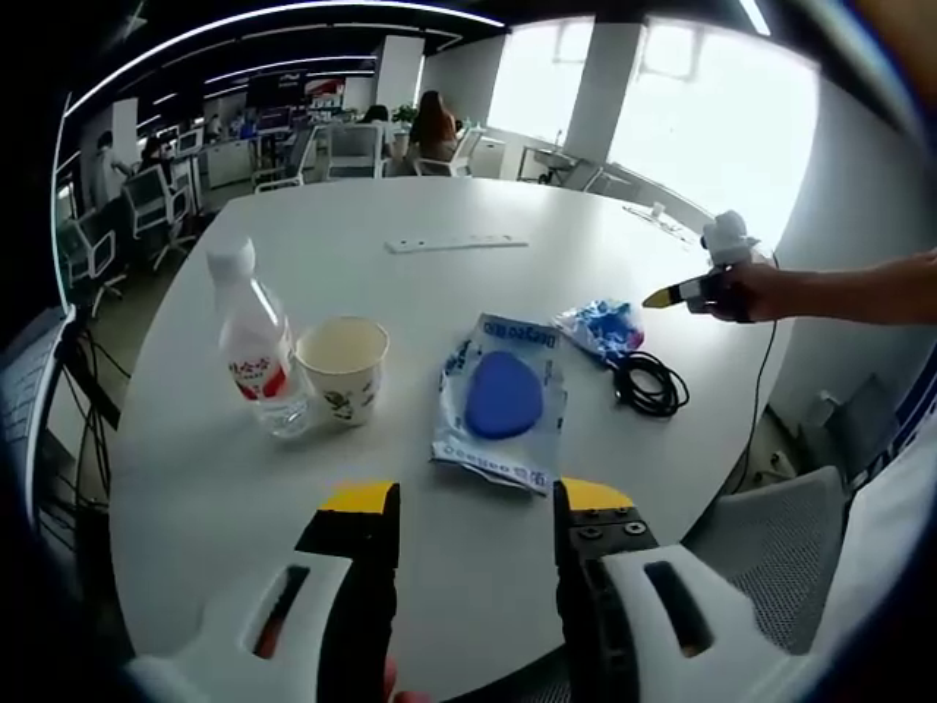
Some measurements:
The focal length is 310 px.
width of the wipes packet located at x=502, y=399?
Roughly 4.9 in.
